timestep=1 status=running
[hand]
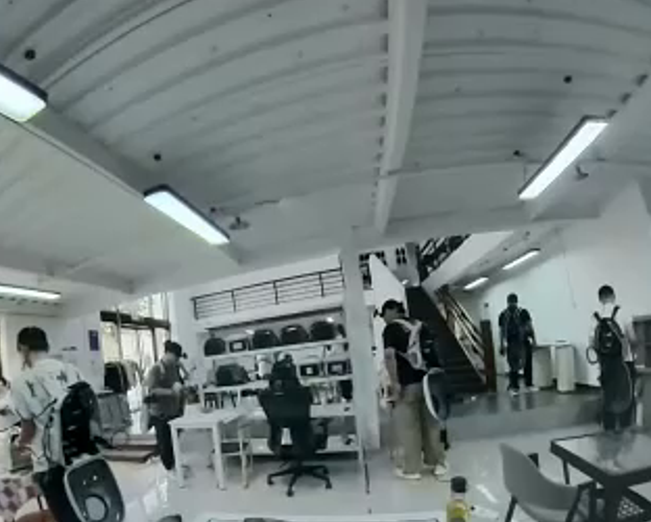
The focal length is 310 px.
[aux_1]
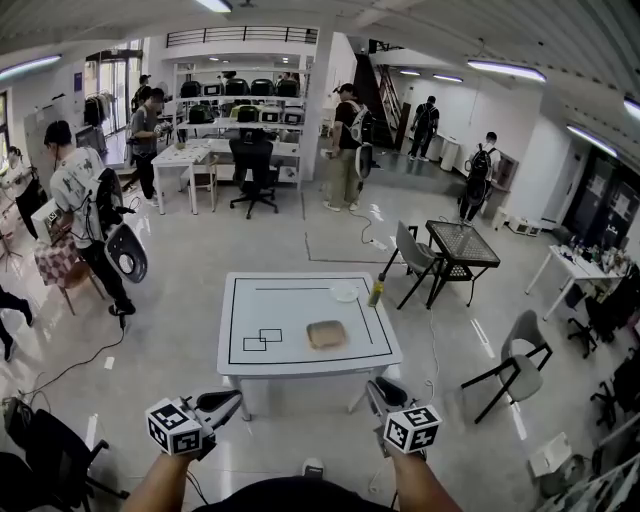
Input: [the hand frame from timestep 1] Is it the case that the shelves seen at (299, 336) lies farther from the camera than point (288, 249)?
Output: No
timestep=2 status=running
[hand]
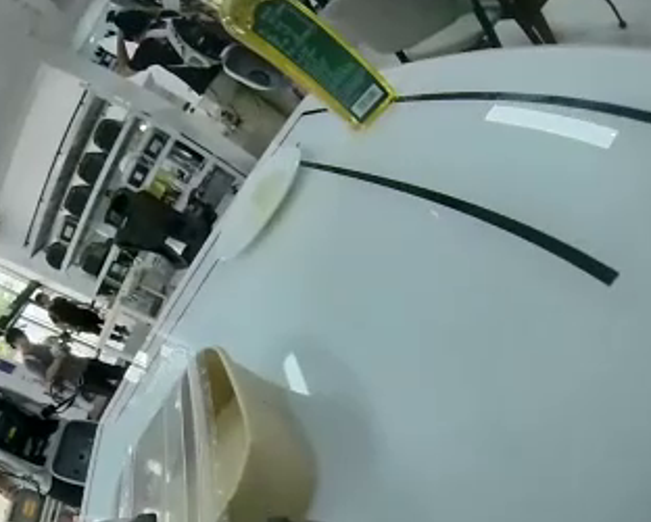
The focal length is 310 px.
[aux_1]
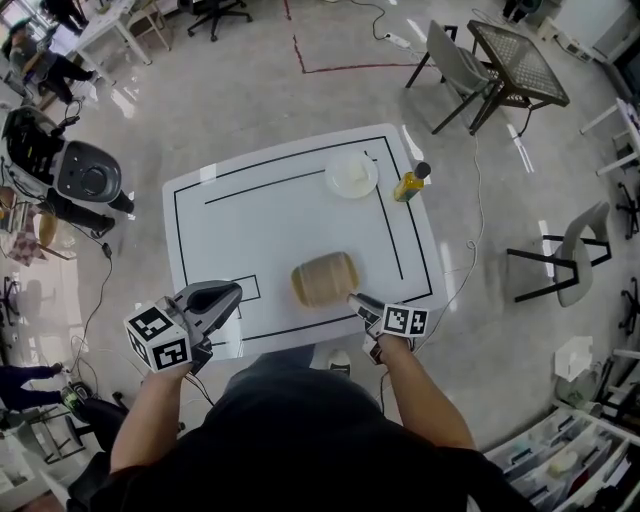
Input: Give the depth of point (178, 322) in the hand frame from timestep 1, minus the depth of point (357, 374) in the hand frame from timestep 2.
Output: 4.84 m
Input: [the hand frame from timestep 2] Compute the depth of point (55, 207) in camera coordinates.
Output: 2.78 m
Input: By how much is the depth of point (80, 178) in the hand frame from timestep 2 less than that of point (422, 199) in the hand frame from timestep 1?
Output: 1.47 m
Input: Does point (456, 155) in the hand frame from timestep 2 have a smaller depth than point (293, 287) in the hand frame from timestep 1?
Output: Yes
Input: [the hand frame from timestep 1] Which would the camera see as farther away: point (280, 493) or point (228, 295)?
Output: Point (228, 295)
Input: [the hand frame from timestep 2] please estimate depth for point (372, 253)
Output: 0.19 m
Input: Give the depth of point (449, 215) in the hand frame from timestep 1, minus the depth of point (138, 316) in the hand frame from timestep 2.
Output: 2.37 m
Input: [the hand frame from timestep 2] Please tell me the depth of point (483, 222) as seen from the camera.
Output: 0.15 m
